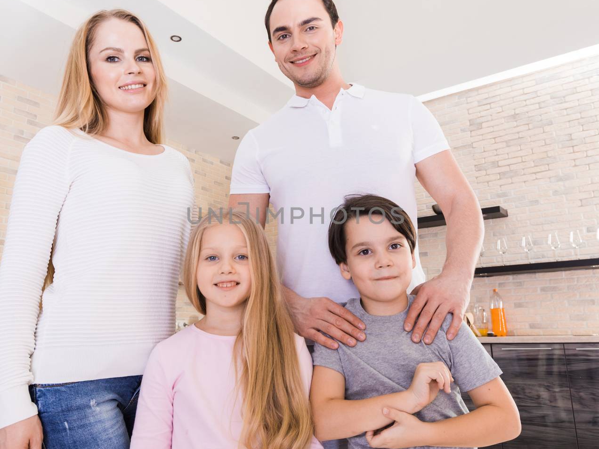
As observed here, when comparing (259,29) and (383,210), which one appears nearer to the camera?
(383,210)

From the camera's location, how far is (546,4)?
10.6 ft

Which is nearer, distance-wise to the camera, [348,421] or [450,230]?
[348,421]

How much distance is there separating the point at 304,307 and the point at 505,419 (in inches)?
20.3

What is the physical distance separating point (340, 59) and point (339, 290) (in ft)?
10.0

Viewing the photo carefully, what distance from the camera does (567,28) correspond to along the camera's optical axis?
3.29m

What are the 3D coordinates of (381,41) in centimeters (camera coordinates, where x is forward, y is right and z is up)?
(385, 62, 139)

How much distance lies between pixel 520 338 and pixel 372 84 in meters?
2.24

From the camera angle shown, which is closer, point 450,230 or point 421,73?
point 450,230

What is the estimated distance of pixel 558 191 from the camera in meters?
4.43

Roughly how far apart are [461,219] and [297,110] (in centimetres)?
58

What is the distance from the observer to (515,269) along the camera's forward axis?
436 cm

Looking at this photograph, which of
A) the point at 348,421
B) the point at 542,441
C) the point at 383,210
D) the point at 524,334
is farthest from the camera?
the point at 524,334

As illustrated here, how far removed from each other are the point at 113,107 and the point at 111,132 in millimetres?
67

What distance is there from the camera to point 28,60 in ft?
11.3

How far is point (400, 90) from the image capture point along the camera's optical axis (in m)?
4.11

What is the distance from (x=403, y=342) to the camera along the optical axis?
121 cm

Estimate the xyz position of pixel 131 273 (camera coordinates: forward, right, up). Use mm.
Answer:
(1190, -394, -114)

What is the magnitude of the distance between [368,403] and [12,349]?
0.74 m

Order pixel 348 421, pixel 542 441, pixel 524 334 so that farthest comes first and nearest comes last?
1. pixel 524 334
2. pixel 542 441
3. pixel 348 421

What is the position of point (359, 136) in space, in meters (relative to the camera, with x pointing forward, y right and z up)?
(1.43, 0.17, 0.25)

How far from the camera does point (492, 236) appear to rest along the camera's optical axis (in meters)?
4.66

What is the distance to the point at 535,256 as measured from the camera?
444cm
